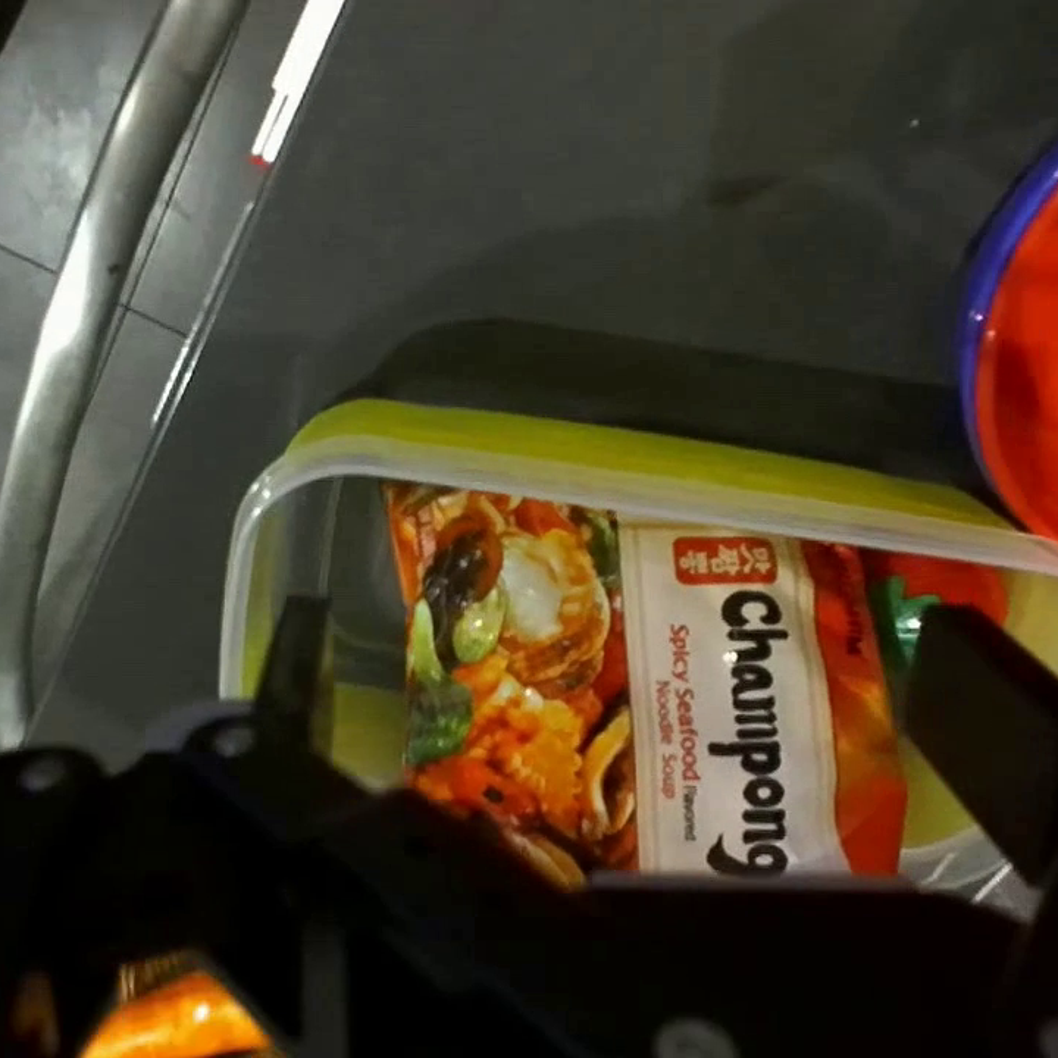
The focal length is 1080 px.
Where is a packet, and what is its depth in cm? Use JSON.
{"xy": [607, 781], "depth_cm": 28.6}
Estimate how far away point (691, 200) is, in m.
0.305
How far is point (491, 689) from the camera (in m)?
0.291
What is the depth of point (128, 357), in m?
1.191
